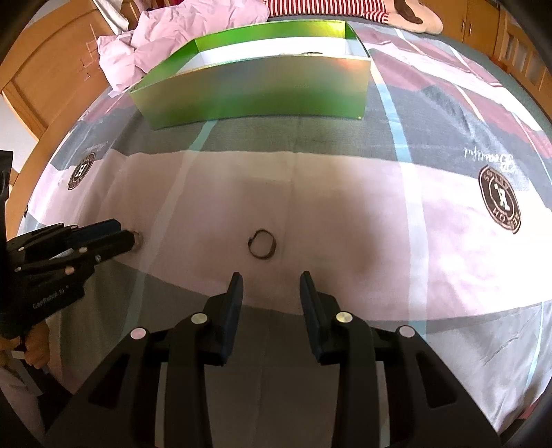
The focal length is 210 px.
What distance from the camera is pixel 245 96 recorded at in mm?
189

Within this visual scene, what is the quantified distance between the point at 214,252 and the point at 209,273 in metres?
0.016

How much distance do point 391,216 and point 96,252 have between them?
8.59 inches

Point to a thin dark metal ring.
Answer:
(262, 244)

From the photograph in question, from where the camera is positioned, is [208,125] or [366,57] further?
[208,125]

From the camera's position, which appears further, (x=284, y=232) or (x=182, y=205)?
(x=182, y=205)

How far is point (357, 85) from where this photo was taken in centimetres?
15.3

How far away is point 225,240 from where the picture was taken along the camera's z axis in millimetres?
153

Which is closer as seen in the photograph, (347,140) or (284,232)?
(284,232)

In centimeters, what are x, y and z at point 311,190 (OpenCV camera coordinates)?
(3.0, -2.6, 16.0)

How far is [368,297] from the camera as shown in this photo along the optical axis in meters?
0.119

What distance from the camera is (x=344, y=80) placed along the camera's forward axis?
0.496 ft

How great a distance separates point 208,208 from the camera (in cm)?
16.8

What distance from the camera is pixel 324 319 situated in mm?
78

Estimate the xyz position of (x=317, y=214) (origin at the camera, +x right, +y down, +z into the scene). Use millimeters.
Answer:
(32, -7, 151)

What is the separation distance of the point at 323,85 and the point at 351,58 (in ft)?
0.132

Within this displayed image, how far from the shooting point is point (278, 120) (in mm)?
204

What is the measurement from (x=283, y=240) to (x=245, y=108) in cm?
15.2
